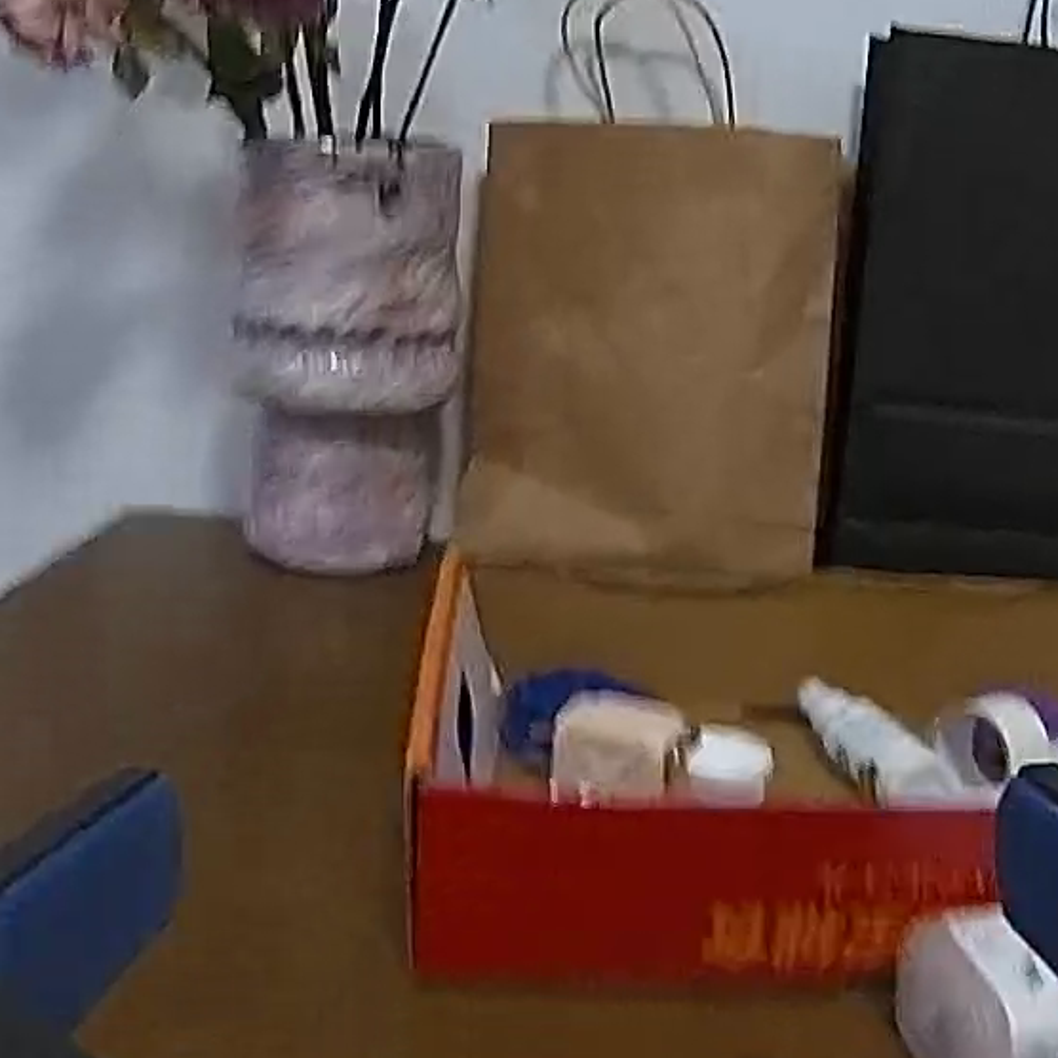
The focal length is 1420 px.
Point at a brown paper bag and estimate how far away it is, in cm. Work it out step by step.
Location: (647, 269)
Edges: (474, 264), (834, 293)
Size in the image = √((834 − 474)² + (293 − 264)²) = 361 px
True size ≈ 20.7 cm
Depth = focal length × true size ÷ size in the image = 1420 × 20.7 ÷ 361 = 81.4 cm
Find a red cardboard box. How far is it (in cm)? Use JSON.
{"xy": [805, 887], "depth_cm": 39.2}
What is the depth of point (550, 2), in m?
0.817
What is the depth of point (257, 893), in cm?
43.8
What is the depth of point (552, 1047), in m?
0.372
